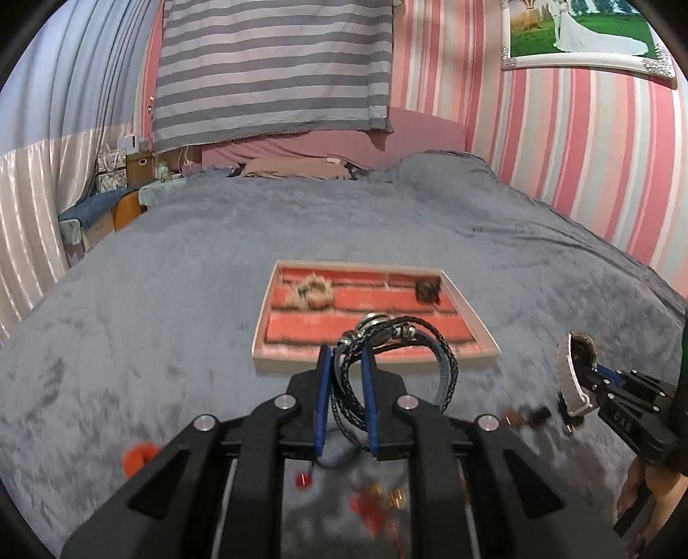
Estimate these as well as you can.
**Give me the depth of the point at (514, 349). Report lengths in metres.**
Somewhere near 0.366 metres.

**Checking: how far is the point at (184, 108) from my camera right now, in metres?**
Close to 1.314 metres.

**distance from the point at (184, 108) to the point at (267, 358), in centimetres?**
Estimated: 197.0 centimetres.

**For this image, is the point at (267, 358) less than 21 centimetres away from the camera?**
No.

